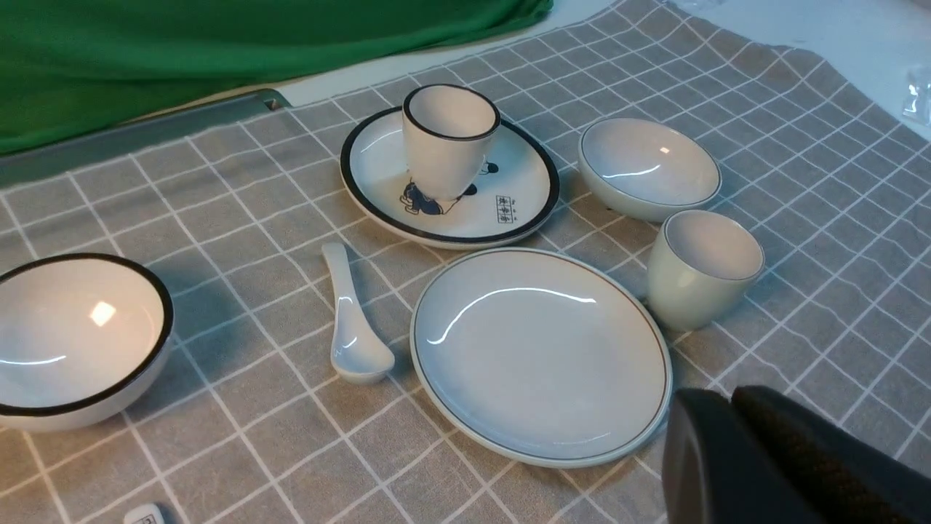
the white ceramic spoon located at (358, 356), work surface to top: 0.02 m
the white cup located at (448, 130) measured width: 0.07 m
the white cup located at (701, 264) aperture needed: 0.07 m
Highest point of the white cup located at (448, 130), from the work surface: 0.08 m
